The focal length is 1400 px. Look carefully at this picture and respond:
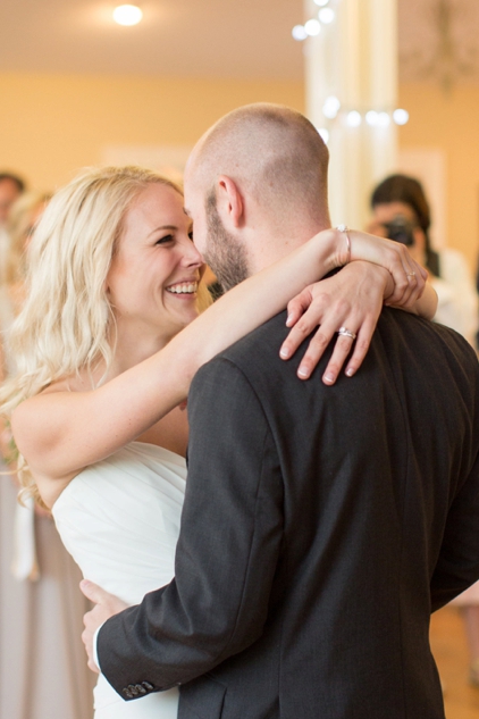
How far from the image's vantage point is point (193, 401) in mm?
1383

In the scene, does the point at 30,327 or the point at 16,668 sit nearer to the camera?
the point at 30,327

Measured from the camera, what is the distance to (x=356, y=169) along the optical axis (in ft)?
15.2

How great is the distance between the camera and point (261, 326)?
4.67 ft

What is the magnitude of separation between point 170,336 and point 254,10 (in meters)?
7.09

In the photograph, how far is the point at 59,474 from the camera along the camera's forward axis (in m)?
1.71

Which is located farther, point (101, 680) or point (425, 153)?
point (425, 153)

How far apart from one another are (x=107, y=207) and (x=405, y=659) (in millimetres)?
679

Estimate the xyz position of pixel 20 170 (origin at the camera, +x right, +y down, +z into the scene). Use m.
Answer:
(-1.60, -1.38, 10.25)

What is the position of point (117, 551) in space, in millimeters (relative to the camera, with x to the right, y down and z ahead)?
(-146, 229, 1682)

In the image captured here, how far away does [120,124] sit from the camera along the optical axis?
10.7 m

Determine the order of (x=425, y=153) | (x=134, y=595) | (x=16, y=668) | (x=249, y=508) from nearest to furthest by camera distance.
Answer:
1. (x=249, y=508)
2. (x=134, y=595)
3. (x=16, y=668)
4. (x=425, y=153)

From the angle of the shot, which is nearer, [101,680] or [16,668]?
[101,680]

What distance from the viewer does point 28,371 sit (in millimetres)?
1802

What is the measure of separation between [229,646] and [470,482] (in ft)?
1.48

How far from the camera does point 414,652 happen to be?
1498mm

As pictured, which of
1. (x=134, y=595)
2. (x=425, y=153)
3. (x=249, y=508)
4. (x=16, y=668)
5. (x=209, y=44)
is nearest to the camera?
(x=249, y=508)

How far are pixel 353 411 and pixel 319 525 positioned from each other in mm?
118

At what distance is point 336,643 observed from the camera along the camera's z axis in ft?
4.62

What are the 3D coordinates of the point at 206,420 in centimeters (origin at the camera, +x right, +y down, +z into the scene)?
(-3, 6, 137)

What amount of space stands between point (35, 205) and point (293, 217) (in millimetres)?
2514

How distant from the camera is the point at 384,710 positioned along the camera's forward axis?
4.75ft

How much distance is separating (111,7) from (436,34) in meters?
2.34
